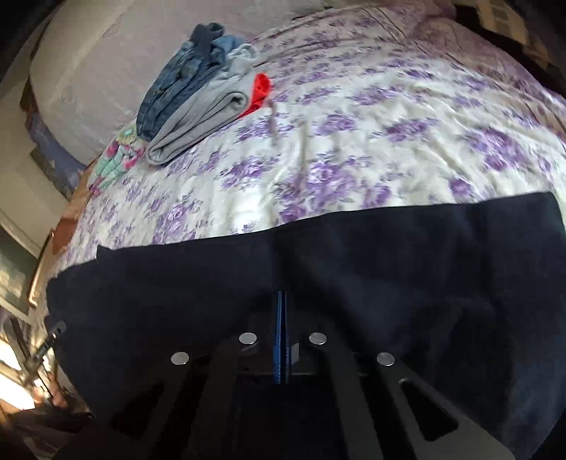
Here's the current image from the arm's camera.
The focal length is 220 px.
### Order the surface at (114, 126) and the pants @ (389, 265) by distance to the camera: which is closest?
Looks like the pants @ (389, 265).

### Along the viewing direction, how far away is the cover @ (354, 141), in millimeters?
157 millimeters.

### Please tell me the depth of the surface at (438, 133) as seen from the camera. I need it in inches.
It's 4.9 inches away.

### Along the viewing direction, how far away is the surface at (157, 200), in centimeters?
24.8 centimeters.

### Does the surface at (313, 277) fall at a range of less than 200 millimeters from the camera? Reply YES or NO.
YES

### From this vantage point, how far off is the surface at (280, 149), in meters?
Estimated at 0.192 meters.

